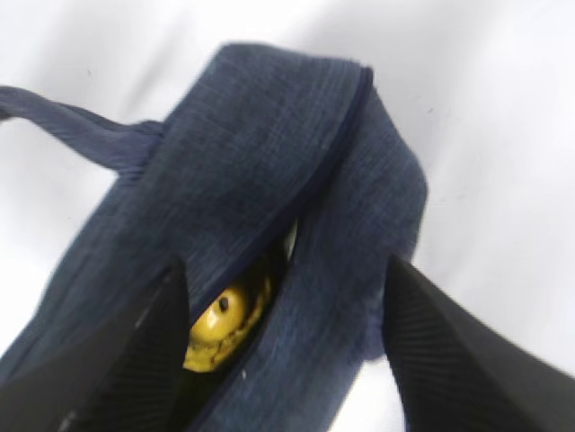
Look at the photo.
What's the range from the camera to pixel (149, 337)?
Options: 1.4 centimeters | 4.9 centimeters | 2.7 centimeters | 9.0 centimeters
9.0 centimeters

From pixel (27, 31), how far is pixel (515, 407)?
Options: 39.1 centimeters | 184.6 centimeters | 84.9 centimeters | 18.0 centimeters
39.1 centimeters

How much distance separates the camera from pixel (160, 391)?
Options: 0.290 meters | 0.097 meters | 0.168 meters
0.097 meters

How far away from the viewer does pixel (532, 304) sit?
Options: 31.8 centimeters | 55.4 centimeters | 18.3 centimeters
31.8 centimeters

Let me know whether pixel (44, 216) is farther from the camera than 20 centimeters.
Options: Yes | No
Yes

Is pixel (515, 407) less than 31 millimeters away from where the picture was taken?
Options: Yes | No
No

